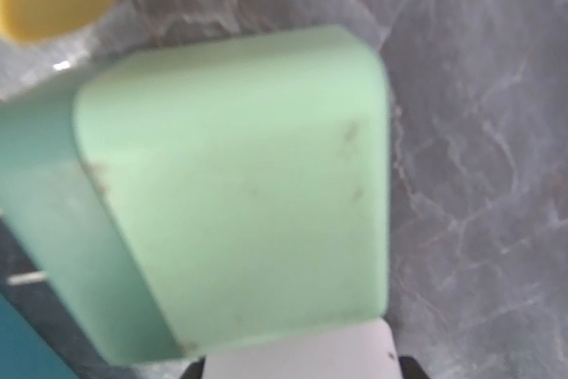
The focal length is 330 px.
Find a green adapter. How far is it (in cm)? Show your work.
Location: (183, 174)
Edges: (7, 225), (388, 173)
Size in pixels = sqrt((388 - 7)^2 + (225 - 173)^2) = 385 px
Physical size ≈ 4.4 cm
Distance from the camera = focal length * physical size / size in pixels = 330 * 4.4 / 385 = 3.8 cm
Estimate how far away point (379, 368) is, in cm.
7.2
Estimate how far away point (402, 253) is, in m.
0.080
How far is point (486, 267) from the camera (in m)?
0.084
